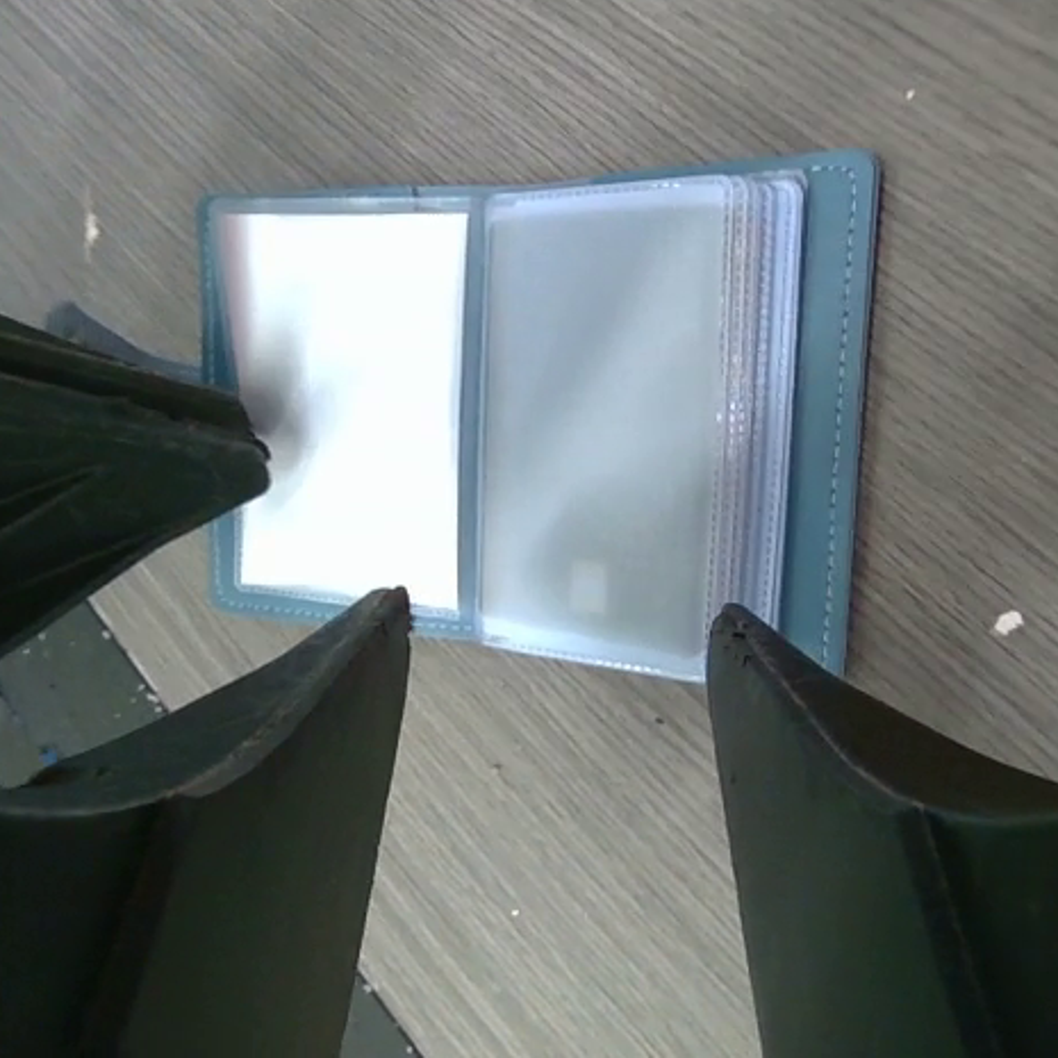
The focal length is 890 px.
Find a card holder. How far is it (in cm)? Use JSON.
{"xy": [538, 408], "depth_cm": 18.6}
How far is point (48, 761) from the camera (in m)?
0.308
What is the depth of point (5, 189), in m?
0.295
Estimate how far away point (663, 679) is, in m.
0.192
